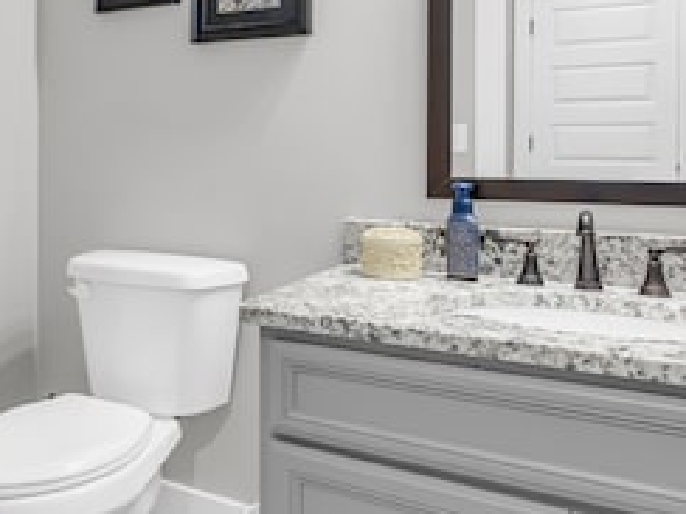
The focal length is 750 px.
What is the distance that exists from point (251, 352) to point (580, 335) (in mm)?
950

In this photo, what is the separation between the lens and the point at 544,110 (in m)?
1.65

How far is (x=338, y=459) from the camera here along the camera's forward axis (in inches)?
49.8

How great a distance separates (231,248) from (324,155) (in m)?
0.34

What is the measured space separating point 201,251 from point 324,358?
2.58 ft

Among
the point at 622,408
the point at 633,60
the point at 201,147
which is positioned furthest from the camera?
the point at 201,147

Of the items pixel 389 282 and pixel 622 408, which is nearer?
pixel 622 408

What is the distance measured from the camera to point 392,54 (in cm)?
174

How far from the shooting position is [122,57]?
1.96m

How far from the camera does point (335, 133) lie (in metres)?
1.80

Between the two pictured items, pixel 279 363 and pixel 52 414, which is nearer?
pixel 279 363

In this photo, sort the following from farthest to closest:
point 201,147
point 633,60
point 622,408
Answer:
point 201,147
point 633,60
point 622,408

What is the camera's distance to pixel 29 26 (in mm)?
2016

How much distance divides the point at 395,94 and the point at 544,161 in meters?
0.34

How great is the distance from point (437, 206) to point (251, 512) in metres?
0.86

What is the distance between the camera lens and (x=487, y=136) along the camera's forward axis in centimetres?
170

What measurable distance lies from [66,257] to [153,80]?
597mm

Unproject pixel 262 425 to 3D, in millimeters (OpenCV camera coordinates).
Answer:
(-146, 278, 1304)

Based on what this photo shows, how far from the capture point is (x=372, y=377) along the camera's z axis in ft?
4.03

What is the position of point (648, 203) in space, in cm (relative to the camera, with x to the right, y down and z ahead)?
(55, -12, 162)

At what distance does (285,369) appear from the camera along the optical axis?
50.2 inches

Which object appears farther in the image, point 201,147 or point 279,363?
point 201,147

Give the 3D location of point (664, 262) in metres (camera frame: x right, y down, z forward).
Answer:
(0.56, -0.01, 1.59)
